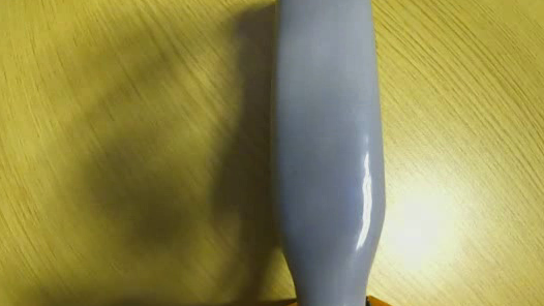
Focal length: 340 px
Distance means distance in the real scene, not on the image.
Based on this photo, what's the distance between point x=199, y=267 and point x=61, y=96?
Answer: 0.119 m
How far away from the viewer does the broom at x=326, y=125 sit?
Answer: 0.094 m
Point x=501, y=25 further away than point x=338, y=242? Yes or no?
Answer: yes
How far does the camera sit from point x=61, y=96?
Answer: 0.146 m
What's the distance to point x=206, y=261 from the camera position?
Answer: 0.135 m
Tell me the distance from the viewpoint to point x=199, y=267.
Answer: 0.134 m
The broom at x=326, y=125 from point x=338, y=242, distance?
Answer: 0.038 m
